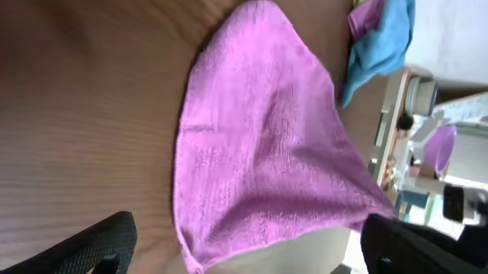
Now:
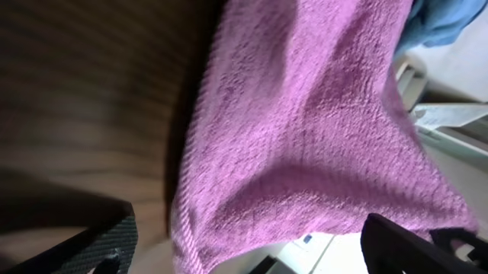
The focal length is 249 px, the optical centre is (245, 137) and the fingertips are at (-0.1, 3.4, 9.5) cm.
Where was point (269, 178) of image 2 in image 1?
[237, 207]
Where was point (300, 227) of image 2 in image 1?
[263, 235]
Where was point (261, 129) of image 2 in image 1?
[225, 181]
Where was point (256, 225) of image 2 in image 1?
[231, 236]
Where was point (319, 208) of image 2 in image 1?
[267, 219]
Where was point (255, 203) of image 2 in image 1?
[228, 222]
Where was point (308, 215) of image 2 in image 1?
[263, 225]
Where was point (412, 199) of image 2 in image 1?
[335, 203]
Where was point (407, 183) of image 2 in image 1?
[329, 194]
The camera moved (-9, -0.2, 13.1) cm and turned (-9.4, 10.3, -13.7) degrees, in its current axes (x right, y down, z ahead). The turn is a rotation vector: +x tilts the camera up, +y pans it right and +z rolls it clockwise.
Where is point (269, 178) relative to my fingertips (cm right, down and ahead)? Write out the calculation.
Same point in image 1: (237, 207)
Lens distortion: small
Without the rotation = (237, 207) rotated by (9.4, -10.3, 13.7) degrees = (181, 157)
Disparity in x = 181 - 269 = -88 px
Pixels from centre = 181 - 245 = -64 px
Depth = (focal length × move right - pixels from centre × move ahead) / disparity = (249 × (-9) - (-64) × 13.1) / (-88) = (-2241 - (-838.4)) / (-88) = -1402.6 / (-88) = 15.9 cm
Right of the camera = (x - centre x) × depth / focal length = (269 - 245) × 15.9 / 249 = 1.5 cm
Down from the camera = (y - centre y) × depth / focal length = (178 - 137) × 15.9 / 249 = 2.6 cm
From the fingertips = (right, down, depth) - fingertips = (1.5, 2.6, 15.9) - (-0.1, 3.4, 9.5) = (1.6, -0.8, 6.4) cm
If I closed now, would that point be between the fingertips? no
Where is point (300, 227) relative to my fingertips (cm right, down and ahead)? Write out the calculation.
Same point in image 1: (263, 235)
Lens distortion: small
Without the rotation = (263, 235) rotated by (9.4, -10.3, 13.7) degrees = (200, 188)
Disparity in x = 200 - 300 = -100 px
Pixels from centre = 200 - 245 = -45 px
Depth = (focal length × move right - pixels from centre × move ahead) / disparity = (249 × (-9) - (-45) × 13.1) / (-100) = (-2241 - (-589.5)) / (-100) = -1651.5 / (-100) = 16.5 cm
Right of the camera = (x - centre x) × depth / focal length = (300 - 245) × 16.5 / 249 = 3.6 cm
Down from the camera = (y - centre y) × depth / focal length = (227 - 137) × 16.5 / 249 = 6.0 cm
From the fingertips = (right, down, depth) - fingertips = (3.6, 6.0, 16.5) - (-0.1, 3.4, 9.5) = (3.7, 2.6, 7.0) cm
If I closed now, would that point be between the fingertips? no
